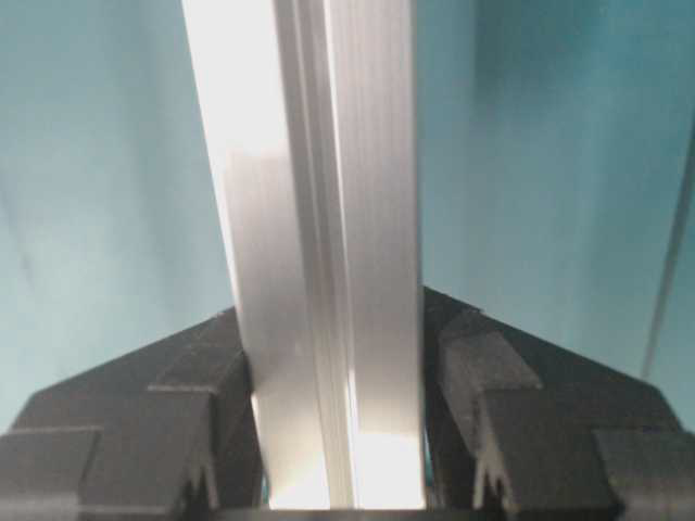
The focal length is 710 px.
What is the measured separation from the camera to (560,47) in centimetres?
30.1

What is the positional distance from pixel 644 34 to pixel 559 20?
0.034m

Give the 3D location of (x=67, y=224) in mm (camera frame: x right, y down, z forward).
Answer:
(-143, -24, 368)

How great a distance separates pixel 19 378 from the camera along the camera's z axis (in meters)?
0.419

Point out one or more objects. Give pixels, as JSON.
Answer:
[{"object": "rail", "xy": [316, 217]}]

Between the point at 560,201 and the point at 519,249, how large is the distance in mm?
31

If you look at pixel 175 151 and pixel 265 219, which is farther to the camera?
pixel 175 151

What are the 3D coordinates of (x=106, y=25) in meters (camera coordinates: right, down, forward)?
(-0.106, -0.110, 0.315)

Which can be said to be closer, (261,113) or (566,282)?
(261,113)

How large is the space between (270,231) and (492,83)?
23.7 centimetres

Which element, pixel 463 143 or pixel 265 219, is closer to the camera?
pixel 265 219

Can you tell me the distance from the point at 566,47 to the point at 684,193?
8.8 centimetres

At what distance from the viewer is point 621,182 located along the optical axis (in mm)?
324

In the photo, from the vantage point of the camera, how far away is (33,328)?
402mm

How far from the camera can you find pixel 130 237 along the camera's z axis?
36.8 centimetres

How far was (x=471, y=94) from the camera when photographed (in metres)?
0.318

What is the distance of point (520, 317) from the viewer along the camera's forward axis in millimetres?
369

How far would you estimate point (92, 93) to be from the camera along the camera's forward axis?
1.092 ft
